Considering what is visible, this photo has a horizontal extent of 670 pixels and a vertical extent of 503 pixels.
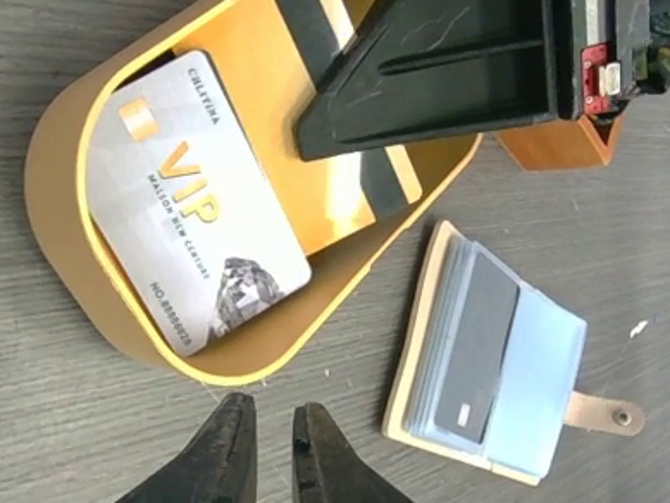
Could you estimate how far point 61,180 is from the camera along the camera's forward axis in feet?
0.623

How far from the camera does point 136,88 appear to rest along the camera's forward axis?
220 mm

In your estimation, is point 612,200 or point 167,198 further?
point 612,200

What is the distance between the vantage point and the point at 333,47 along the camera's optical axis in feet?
0.800

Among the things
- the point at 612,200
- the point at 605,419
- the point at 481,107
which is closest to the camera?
the point at 481,107

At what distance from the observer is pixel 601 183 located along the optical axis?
48.5 centimetres

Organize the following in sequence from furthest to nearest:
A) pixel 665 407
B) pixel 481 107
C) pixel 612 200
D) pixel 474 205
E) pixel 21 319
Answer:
1. pixel 665 407
2. pixel 612 200
3. pixel 474 205
4. pixel 481 107
5. pixel 21 319

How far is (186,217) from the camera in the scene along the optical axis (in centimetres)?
23.5

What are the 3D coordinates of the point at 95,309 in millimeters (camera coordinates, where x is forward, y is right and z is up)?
(212, -70, -17)

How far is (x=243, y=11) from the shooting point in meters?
0.229

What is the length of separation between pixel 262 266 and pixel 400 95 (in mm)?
70

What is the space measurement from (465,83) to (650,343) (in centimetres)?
38.8

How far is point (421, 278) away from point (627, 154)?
0.235 m

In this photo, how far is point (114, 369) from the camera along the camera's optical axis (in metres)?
0.239

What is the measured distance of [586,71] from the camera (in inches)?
8.95

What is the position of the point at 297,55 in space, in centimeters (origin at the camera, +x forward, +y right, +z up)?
(24.0, -1.2, 6.1)

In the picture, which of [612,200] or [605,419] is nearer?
[605,419]

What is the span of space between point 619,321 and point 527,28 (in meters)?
0.332

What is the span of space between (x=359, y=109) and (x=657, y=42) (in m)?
0.199

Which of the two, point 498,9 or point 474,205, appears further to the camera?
point 474,205

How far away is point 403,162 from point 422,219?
0.247 ft

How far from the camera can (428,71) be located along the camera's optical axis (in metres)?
0.232

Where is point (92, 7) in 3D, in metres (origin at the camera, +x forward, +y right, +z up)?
(0.233, -0.076, 0.075)
